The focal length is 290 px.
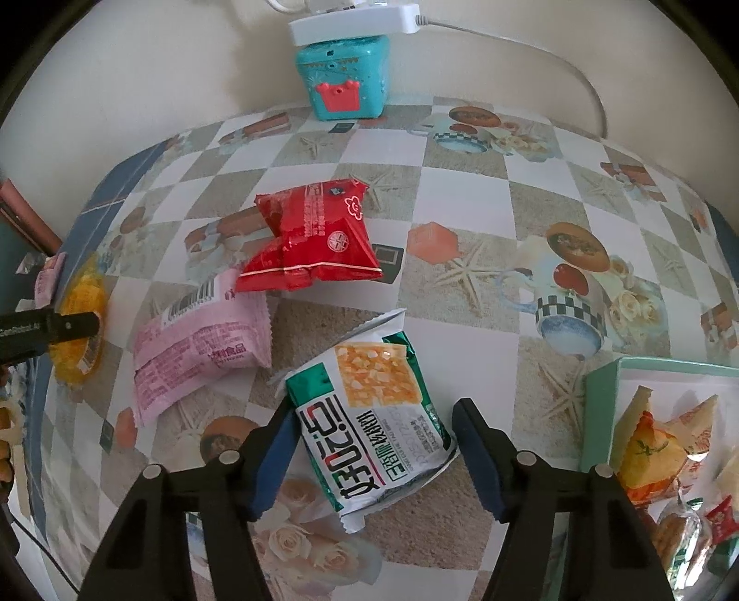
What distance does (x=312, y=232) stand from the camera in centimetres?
11.9

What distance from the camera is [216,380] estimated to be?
0.141m

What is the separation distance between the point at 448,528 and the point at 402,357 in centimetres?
8.4

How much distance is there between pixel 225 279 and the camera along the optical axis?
0.417 feet

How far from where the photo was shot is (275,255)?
0.122 metres

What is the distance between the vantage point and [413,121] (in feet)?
0.713

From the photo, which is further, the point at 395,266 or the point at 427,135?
the point at 427,135

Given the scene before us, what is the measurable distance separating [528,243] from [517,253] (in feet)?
0.042

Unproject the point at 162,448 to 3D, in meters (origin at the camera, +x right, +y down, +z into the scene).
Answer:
(-0.131, 0.076, 0.127)

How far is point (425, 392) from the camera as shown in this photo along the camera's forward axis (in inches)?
4.05

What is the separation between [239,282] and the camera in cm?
12.6

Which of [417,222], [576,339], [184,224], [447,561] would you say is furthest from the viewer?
[184,224]

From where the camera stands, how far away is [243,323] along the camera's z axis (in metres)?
0.121

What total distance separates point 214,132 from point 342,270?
0.333 metres

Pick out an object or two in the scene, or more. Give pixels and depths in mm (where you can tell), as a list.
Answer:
- mint green box (600, 397): 99 mm
- red packet (314, 236): 120 mm
- pink packet (199, 342): 113 mm
- white power strip (350, 23)
- teal toy box (347, 78)

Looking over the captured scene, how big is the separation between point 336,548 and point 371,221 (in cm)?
18.3

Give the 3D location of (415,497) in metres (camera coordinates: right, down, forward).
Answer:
(0.018, 0.077, 0.110)

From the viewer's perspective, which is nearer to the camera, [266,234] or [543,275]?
[543,275]
